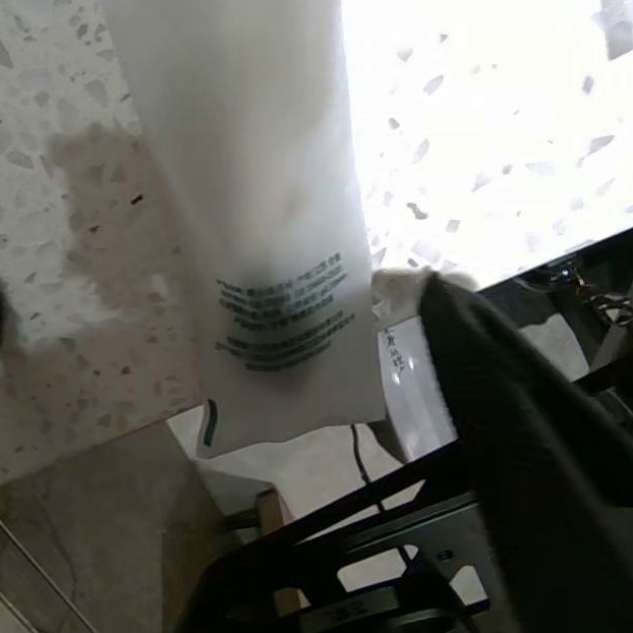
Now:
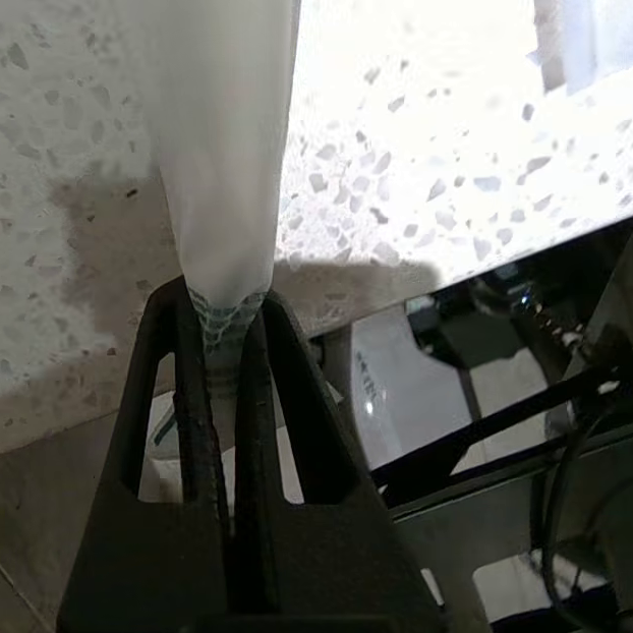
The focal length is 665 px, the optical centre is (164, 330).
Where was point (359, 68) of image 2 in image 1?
[391, 46]
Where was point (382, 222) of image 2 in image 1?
[420, 218]
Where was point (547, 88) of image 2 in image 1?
[611, 55]
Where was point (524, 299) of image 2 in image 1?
[565, 272]
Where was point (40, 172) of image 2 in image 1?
[34, 181]
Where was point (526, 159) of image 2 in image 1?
[587, 138]
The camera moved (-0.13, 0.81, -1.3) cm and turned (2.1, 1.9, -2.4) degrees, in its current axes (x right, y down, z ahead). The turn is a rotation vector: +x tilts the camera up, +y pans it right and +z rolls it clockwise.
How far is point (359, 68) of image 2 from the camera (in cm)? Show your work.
Same point in image 1: (391, 46)
Lens distortion: small
Corrected for the turn = (391, 46) rotated by (-2.1, -1.9, 2.4) degrees = (374, 86)
Disparity in y = 86 - 68 = 18 px
Pixels from centre = 86 - 330 = -244 px
Depth = (focal length × move down - pixels from centre × move ahead) / disparity = (665 × 0.81 - (-244) × (-1.3)) / 18 = (538.65 - 317.2) / 18 = 221.45 / 18 = 12.3 cm
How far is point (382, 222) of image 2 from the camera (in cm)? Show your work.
Same point in image 1: (420, 218)
Lens distortion: small
Corrected for the turn = (420, 218) rotated by (-2.1, -1.9, 2.4) degrees = (398, 254)
Disparity in y = 254 - 222 = 32 px
Pixels from centre = 254 - 330 = -76 px
Depth = (focal length × move down - pixels from centre × move ahead) / disparity = (665 × 0.81 - (-76) × (-1.3)) / 32 = (538.65 - 98.8) / 32 = 439.85 / 32 = 13.7 cm
